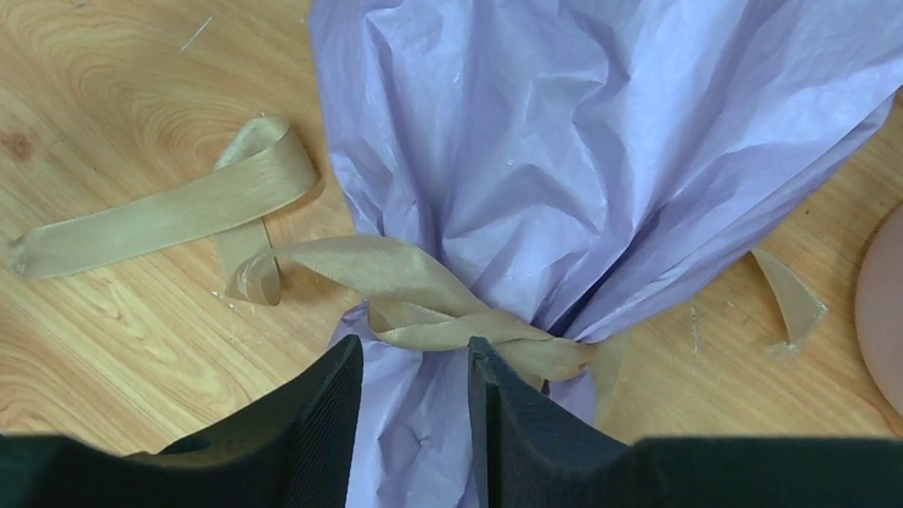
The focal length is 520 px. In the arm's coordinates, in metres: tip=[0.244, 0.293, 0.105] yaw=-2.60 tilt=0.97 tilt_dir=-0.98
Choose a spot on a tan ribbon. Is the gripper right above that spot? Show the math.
Tan ribbon: at (428, 314)
Spot straight below the gripper: (422, 348)
Error right in the image: about 0.002 m
Error up in the image: about 0.011 m
Image right, in the arm's axes = (cos(yaw), sin(yaw)) = (cos(-2.60), sin(-2.60)) = (-0.857, -0.516)
Image up, in the arm's axes = (-sin(yaw), cos(yaw)) = (0.516, -0.857)
Move = error right * image right + error up * image up = 0.002 * (-0.857, -0.516) + 0.011 * (0.516, -0.857) = (0.004, -0.010) m
Goal = tip + move = (0.244, 0.293) + (0.004, -0.010) = (0.248, 0.283) m
Length of the move = sqrt(0.004^2 + (-0.010)^2) = 0.011 m
Lined up (within 0.02 m)? 0.011 < 0.02, so yes
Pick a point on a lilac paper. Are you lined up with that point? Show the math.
Lilac paper: at (571, 131)
Spot straight below the gripper: (422, 348)
Error right in the image: about 0.048 m
Error up in the image: about 0.069 m
Image right, in the arm's axes = (cos(yaw), sin(yaw)) = (cos(-2.60), sin(-2.60)) = (-0.857, -0.516)
Image up, in the arm's axes = (-sin(yaw), cos(yaw)) = (0.516, -0.857)
Move = error right * image right + error up * image up = 0.048 * (-0.857, -0.516) + 0.069 * (0.516, -0.857) = (-0.006, -0.084) m
Goal = tip + move = (0.244, 0.293) + (-0.006, -0.084) = (0.238, 0.209) m
Length of the move = sqrt((-0.006)^2 + (-0.084)^2) = 0.084 m
Lined up (within 0.02 m)? 0.084 >= 0.02, so no
